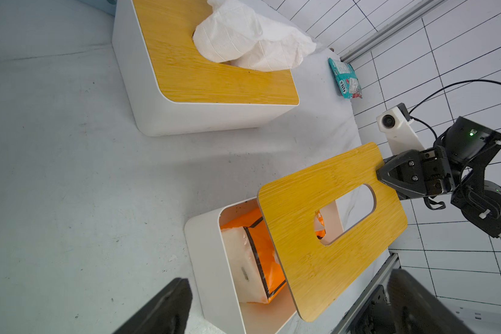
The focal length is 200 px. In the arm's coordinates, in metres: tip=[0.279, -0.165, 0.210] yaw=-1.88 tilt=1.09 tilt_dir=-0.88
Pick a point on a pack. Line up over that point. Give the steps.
Pack: pixel (261, 238)
Where the gripper would land: (151, 268)
Error right in the image ≈ 0.085 m
Error up in the image ≈ 0.028 m
Image right, in the arm's axes = (cos(yaw), sin(yaw)) = (cos(-1.88), sin(-1.88)) = (-0.304, -0.953)
Image up, in the arm's axes = (-sin(yaw), cos(yaw)) = (0.953, -0.304)
Move = error right × image right + error up × image up = 0.085 × (-0.304, -0.953) + 0.028 × (0.953, -0.304) = (0.001, -0.090) m
New position = tip + move = (0.279, -0.165) + (0.001, -0.090) = (0.280, -0.255) m
Distance to move = √(0.001² + (-0.090)²) = 0.090 m
Lined up before the move (within 0.02 m)? 0.090 ≥ 0.02, so no
